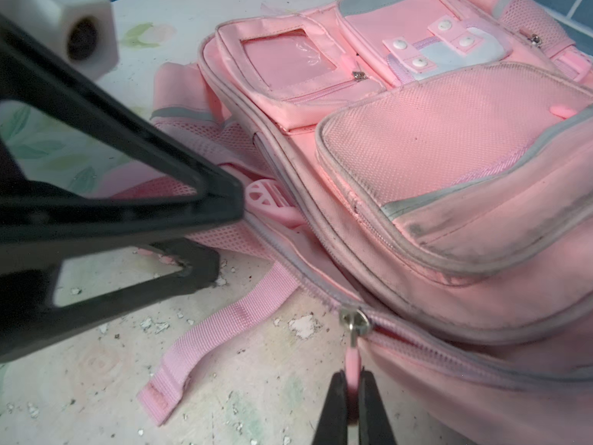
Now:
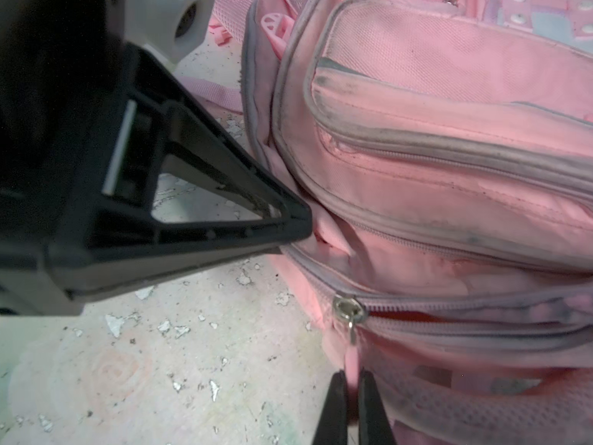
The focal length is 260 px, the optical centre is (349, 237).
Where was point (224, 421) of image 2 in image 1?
[193, 409]
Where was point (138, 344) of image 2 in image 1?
[121, 339]
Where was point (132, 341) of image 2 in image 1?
[116, 336]
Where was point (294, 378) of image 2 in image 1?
[260, 369]
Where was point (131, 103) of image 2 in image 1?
moved
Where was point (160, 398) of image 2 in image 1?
[137, 387]
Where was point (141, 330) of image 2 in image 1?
[125, 326]
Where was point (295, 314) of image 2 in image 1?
[264, 311]
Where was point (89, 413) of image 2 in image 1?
[72, 401]
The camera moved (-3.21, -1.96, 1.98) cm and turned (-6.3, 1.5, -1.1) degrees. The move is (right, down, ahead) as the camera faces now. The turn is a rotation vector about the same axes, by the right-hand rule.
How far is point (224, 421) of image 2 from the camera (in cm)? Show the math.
Match in image 1: (193, 409)
Lens distortion: small, but non-square pixels can throw off triangulation
Estimated depth ≈ 15.4 cm
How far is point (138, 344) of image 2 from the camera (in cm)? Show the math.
Match in image 1: (121, 339)
Lens distortion: small, but non-square pixels can throw off triangulation
Estimated depth ≈ 16.4 cm
